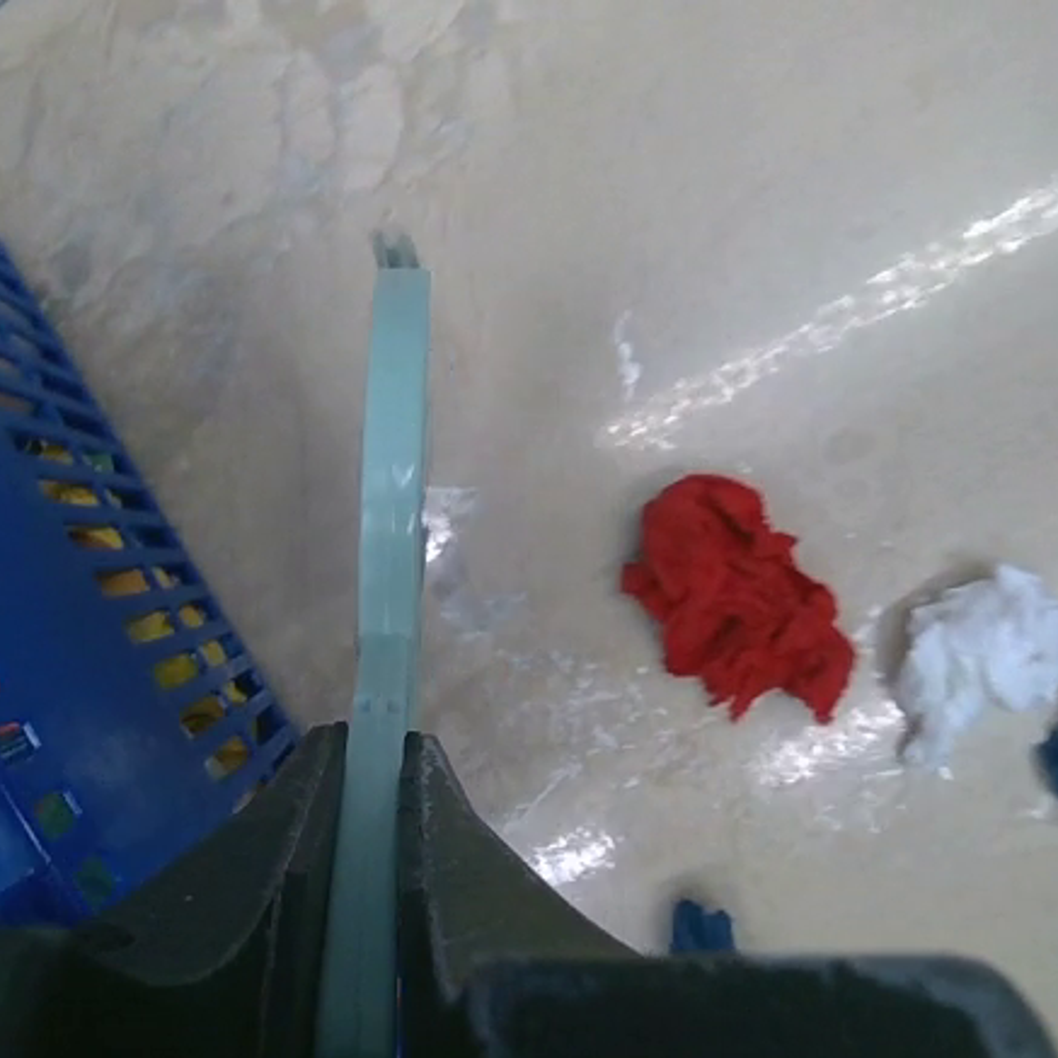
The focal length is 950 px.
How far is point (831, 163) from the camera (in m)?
0.305
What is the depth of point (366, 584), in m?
0.152
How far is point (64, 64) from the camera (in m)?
0.347
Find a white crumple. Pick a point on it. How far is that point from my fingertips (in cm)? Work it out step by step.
Where the fingertips would meet: at (374, 745), depth ~ 14.8 cm
White crumple: at (989, 640), depth ~ 31.2 cm
Ahead = object depth - fingertip depth = 31.2 - 14.8 = 16.4 cm
Right of the fingertips ~ 19.6 cm
Down from the fingertips ~ -0.7 cm
Distance = sqrt(ahead**2 + right**2 + down**2) = sqrt(16.4**2 + 19.6**2 + (-0.7)**2) = 25.6 cm
